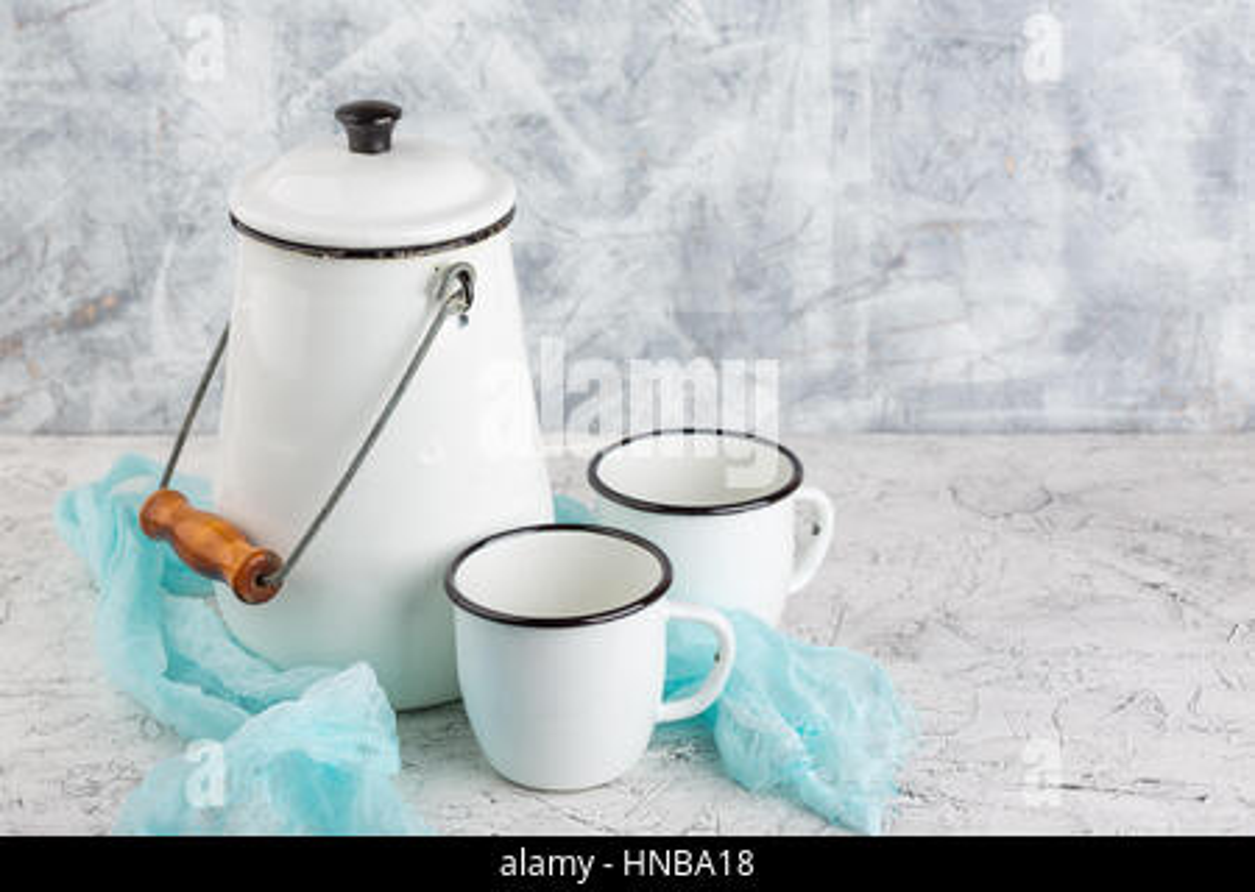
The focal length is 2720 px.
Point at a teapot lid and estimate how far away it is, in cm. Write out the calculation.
Position in the image: (372, 193)
Edge pixels: (232, 193), (511, 190)
Apparent span = √((511 - 232)² + (193 - 190)²) = 279 px
True span ≈ 10.3 cm
Distance = focal length · true span / apparent span = 2720 · 10.3 / 279 = 100.4 cm
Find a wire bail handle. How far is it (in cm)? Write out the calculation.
Position in the image: (221, 533)
Edge pixels: (185, 561), (472, 282)
Apparent span = √((472 - 185)² + (561 - 282)²) = 400 px
True span ≈ 15.0 cm
Distance = focal length · true span / apparent span = 2720 · 15.0 / 400 = 102.0 cm
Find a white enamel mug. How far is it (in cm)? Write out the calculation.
Position in the image: (570, 650)
Edge pixels: (536, 528), (603, 781)
Apparent span = √((603 - 536)² + (781 - 528)²) = 262 px
True span ≈ 9.5 cm
Distance = focal length · true span / apparent span = 2720 · 9.5 / 262 = 98.6 cm
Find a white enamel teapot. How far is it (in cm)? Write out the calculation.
Position in the image: (363, 402)
Edge pixels: (336, 664), (397, 107)
Apparent span = √((397 - 336)² + (664 - 107)²) = 560 px
True span ≈ 20.9 cm
Distance = focal length · true span / apparent span = 2720 · 20.9 / 560 = 101.5 cm
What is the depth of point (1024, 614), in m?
1.14
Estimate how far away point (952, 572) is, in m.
1.18
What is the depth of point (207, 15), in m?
1.29
